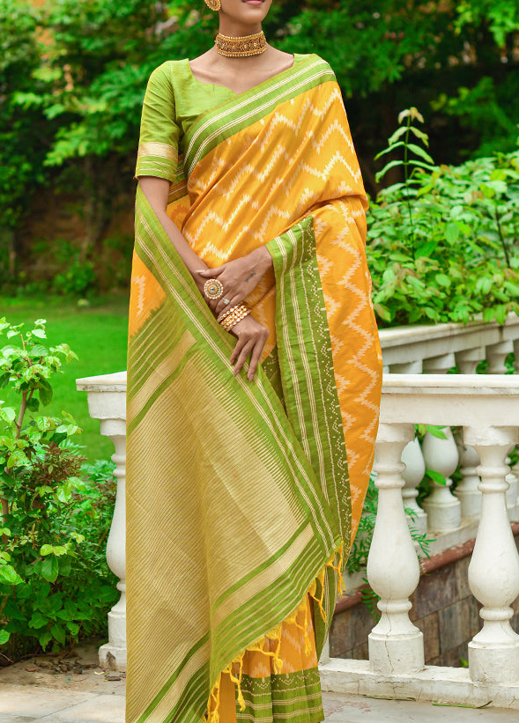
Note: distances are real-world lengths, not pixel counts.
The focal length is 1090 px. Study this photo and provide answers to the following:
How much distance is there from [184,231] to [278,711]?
1142mm

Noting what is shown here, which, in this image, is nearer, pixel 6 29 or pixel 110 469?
pixel 110 469

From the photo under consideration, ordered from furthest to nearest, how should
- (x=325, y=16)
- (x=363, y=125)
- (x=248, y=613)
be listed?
(x=363, y=125)
(x=325, y=16)
(x=248, y=613)

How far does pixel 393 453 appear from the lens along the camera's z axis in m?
2.98

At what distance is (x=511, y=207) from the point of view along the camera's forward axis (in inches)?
187

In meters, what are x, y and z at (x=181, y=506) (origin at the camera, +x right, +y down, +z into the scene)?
(-0.19, 0.34, 2.58)

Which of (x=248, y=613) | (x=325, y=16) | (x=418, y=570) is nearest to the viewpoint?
(x=248, y=613)

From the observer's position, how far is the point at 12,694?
301cm

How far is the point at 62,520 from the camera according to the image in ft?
11.2

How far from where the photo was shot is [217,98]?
2473mm

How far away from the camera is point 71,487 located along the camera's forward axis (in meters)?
3.20

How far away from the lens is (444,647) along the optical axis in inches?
163

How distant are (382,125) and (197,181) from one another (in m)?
11.2

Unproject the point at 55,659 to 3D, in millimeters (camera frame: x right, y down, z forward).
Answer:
(-626, 912, 3343)

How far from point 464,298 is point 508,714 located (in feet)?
5.98

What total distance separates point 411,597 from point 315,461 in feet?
5.30

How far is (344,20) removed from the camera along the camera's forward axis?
11017 mm

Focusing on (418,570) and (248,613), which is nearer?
(248,613)

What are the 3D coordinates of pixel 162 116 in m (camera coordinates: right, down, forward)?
(-0.22, -0.57, 2.50)

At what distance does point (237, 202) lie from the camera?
2464 millimetres

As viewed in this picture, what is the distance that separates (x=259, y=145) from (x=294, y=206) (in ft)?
0.54

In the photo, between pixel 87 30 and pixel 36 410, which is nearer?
pixel 36 410

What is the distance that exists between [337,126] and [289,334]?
50 cm
